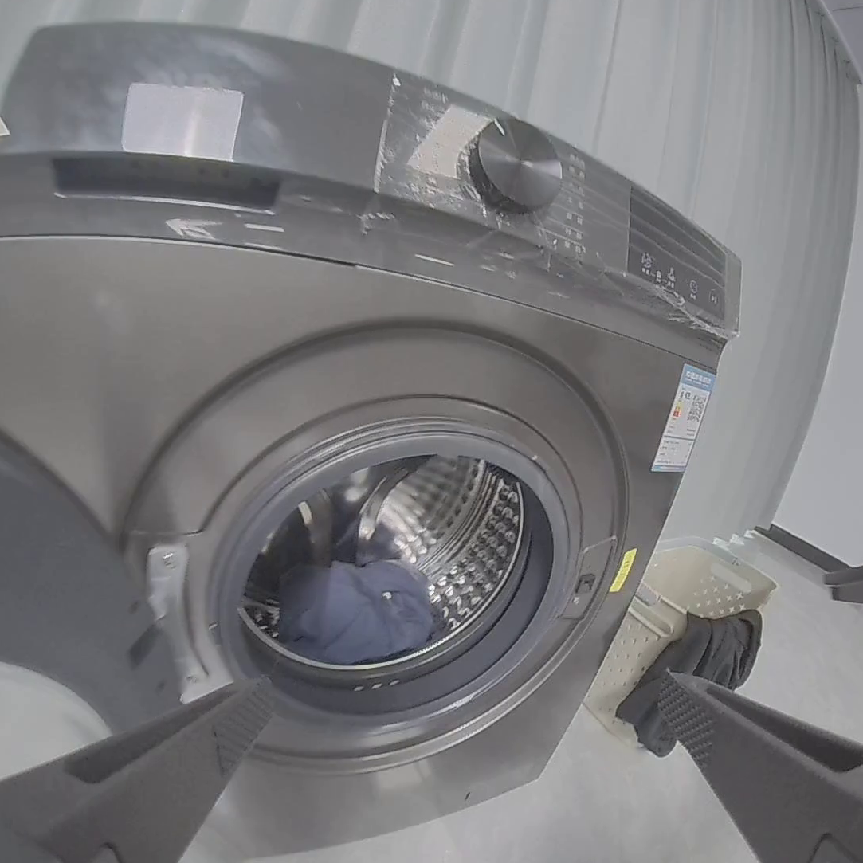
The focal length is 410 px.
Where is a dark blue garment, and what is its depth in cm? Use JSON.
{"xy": [343, 612], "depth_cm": 47.4}
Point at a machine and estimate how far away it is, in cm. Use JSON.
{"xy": [306, 306], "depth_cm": 21.2}
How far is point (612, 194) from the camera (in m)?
0.260
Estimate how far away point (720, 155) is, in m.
0.935
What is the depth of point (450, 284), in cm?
24.0
